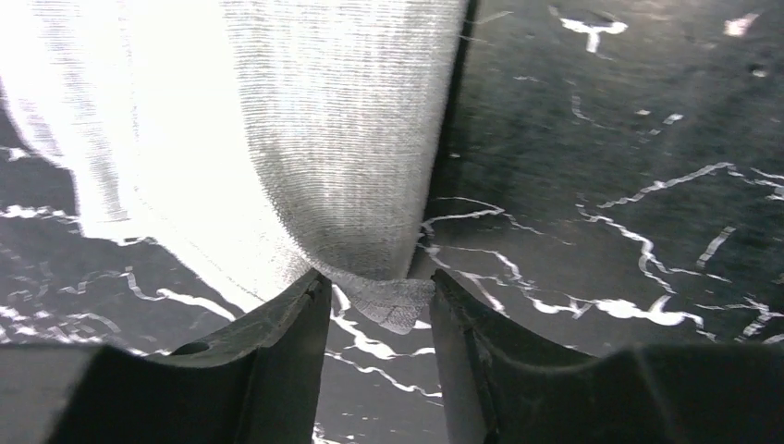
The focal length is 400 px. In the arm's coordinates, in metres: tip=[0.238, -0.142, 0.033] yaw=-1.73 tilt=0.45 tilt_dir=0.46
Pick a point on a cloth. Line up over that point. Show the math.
Cloth: at (235, 116)
Going straight down, the gripper lands at: (378, 273)
Error right in the image: about -0.050 m
Error up in the image: about 0.055 m
Image right, in the arm's axes = (cos(yaw), sin(yaw)) = (cos(-1.73), sin(-1.73)) = (-0.159, -0.987)
Image up, in the arm's axes = (-sin(yaw), cos(yaw)) = (0.987, -0.159)
Move = error right * image right + error up * image up = -0.050 * (-0.159, -0.987) + 0.055 * (0.987, -0.159) = (0.062, 0.041) m
Goal = tip + move = (0.238, -0.142) + (0.062, 0.041) = (0.300, -0.101) m
Distance to move = sqrt(0.062^2 + 0.041^2) = 0.074 m
Already lined up (within 0.02 m)? 0.074 >= 0.02, so no
